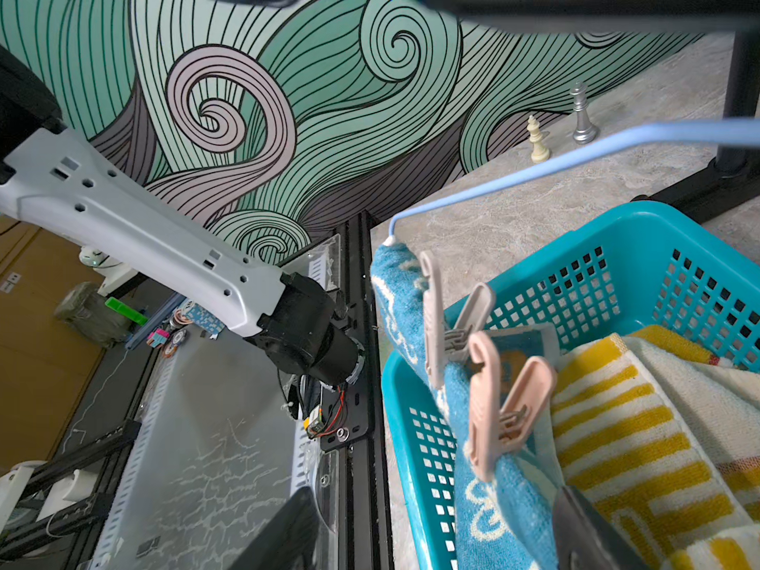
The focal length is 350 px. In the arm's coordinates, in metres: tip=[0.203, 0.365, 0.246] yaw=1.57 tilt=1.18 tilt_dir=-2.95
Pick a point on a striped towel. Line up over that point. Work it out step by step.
Striped towel: pixel (675, 431)
Spot straight below the gripper: (520, 555)
Offset right in the picture: about 0.092 m
Offset up in the picture: about 0.056 m
Picture right, in the arm's axes = (cos(yaw), sin(yaw)) = (cos(1.57), sin(1.57)) = (0.001, 1.000)
Picture up, in the arm's axes = (-sin(yaw), cos(yaw)) = (-1.000, 0.001)
Move = offset right * picture right + offset up * picture up = 0.092 * (0.001, 1.000) + 0.056 * (-1.000, 0.001) = (-0.056, 0.092) m
New position = tip + move = (0.203, 0.365) + (-0.056, 0.092) = (0.147, 0.457) m
Length of the move = sqrt((-0.056)^2 + 0.092^2) = 0.108 m
Lined up before the move (within 0.02 m)? 0.108 >= 0.02, so no
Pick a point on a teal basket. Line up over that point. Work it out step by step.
Teal basket: pixel (750, 282)
Spot straight below the gripper: (520, 555)
Offset right in the picture: about 0.159 m
Offset up in the picture: about 0.129 m
Picture right, in the arm's axes = (cos(yaw), sin(yaw)) = (cos(1.57), sin(1.57)) = (0.001, 1.000)
Picture up, in the arm's axes = (-sin(yaw), cos(yaw)) = (-1.000, 0.001)
Move = offset right * picture right + offset up * picture up = 0.159 * (0.001, 1.000) + 0.129 * (-1.000, 0.001) = (-0.129, 0.159) m
New position = tip + move = (0.203, 0.365) + (-0.129, 0.159) = (0.074, 0.524) m
Length of the move = sqrt((-0.129)^2 + 0.159^2) = 0.205 m
Lined up before the move (within 0.02 m)? 0.205 >= 0.02, so no
